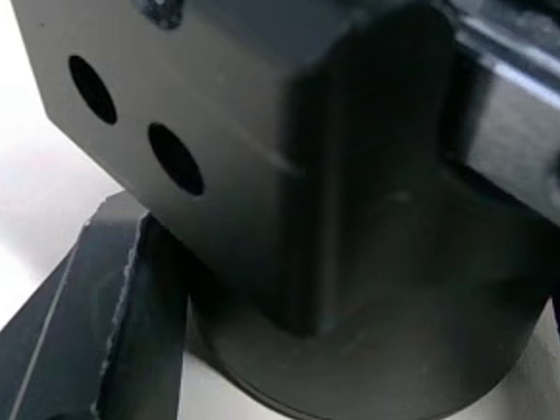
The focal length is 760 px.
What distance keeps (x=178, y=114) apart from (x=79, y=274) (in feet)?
0.073

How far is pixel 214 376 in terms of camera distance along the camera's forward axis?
0.093 metres

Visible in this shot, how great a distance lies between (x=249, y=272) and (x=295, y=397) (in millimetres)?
29

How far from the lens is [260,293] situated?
5.9cm

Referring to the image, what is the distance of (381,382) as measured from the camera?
74 millimetres

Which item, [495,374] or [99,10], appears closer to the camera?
[99,10]

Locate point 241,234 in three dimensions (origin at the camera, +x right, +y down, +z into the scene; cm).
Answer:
(-0.3, 0.2, 5.6)

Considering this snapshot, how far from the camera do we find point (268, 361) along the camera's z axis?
0.078 meters

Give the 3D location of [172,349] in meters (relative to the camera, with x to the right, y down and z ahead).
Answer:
(-0.011, 0.014, 0.077)

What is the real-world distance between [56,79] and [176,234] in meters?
0.017

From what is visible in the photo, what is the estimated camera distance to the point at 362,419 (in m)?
0.087

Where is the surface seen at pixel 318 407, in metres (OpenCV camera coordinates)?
(0.004, 0.022, 0.086)

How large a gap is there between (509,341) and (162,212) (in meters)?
0.038

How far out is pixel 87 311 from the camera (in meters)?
0.065

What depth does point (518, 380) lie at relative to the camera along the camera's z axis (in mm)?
93

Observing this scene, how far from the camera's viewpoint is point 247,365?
0.083 m

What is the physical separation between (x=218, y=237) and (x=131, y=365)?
1.5 centimetres

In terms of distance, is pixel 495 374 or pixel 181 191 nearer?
pixel 181 191

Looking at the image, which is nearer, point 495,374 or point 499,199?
point 499,199

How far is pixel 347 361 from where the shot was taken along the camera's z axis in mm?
73

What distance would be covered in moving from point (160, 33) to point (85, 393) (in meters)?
0.028
